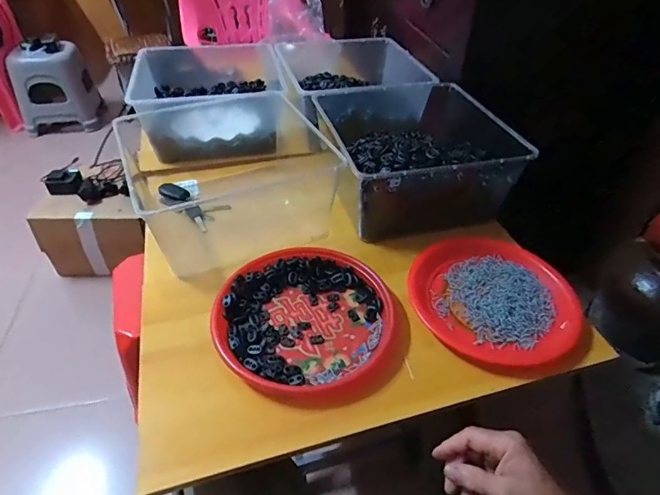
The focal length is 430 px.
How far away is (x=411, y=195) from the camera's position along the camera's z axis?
691mm

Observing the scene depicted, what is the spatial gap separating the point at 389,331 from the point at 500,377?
5.79 inches

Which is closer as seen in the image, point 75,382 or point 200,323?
point 200,323

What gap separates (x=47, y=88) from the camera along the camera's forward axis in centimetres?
190.2

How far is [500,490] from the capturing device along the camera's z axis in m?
0.38

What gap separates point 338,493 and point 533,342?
1.949 ft

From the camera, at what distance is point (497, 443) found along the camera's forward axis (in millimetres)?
410

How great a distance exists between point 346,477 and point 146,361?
589 mm

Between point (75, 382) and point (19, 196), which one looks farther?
point (19, 196)

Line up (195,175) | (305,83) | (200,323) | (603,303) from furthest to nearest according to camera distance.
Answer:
(603,303), (305,83), (195,175), (200,323)

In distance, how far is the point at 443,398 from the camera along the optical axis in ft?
1.71

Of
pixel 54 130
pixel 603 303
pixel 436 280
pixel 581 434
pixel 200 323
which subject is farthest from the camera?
pixel 54 130

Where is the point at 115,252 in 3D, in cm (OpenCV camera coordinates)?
(-62.8, 1.6, 126.3)

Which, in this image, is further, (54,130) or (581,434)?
(54,130)

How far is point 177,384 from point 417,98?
28.40 inches

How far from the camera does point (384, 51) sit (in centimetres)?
109.9

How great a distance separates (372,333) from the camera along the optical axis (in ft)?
1.91

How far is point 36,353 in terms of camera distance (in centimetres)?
118.7

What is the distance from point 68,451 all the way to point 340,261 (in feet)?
3.08

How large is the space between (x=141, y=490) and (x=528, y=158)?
66.1 cm

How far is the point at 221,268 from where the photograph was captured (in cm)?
66.2

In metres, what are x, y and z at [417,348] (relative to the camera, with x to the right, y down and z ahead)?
(0.115, 0.132, 0.565)

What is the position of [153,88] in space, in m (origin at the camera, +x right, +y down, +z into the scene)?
(-0.414, -0.373, 1.013)
